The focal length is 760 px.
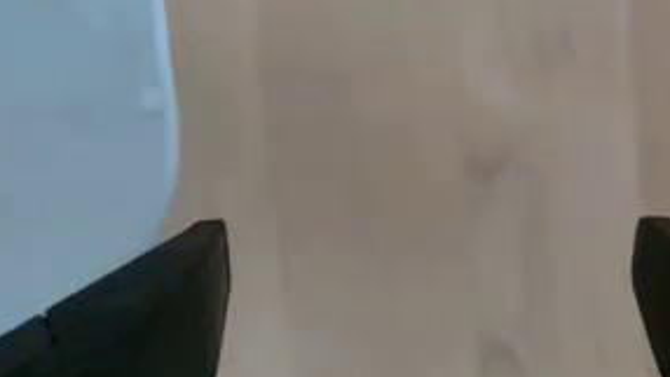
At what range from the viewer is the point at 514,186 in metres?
0.19

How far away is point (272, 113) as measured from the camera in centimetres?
18.0

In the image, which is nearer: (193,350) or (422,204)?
(193,350)

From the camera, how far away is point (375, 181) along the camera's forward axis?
0.613 feet

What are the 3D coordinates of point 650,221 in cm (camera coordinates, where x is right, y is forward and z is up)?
(4.4, 10.5, -0.4)

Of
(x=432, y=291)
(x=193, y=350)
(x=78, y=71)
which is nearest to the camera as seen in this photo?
(x=193, y=350)

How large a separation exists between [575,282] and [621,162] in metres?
0.03

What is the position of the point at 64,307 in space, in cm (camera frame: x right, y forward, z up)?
(-2.7, 7.7, -1.2)

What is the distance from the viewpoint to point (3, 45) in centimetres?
16.8

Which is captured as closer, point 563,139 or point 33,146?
point 33,146

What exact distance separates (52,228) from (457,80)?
103 mm

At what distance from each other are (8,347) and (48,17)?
11.8 centimetres

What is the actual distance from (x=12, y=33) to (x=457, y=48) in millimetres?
104

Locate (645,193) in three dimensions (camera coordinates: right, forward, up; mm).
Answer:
(83, 201, -1)

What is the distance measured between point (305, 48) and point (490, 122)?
0.166 ft

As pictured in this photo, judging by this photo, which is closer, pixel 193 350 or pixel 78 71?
pixel 193 350

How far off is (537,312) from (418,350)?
1.31 inches

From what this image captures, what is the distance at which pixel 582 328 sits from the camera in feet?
0.67

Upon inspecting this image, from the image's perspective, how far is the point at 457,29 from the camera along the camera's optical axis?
0.18 meters

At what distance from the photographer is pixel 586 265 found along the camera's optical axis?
0.658 ft

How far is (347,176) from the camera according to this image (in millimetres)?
185

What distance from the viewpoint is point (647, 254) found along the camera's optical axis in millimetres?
102

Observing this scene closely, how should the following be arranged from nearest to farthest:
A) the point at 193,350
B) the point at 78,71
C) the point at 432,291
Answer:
1. the point at 193,350
2. the point at 78,71
3. the point at 432,291
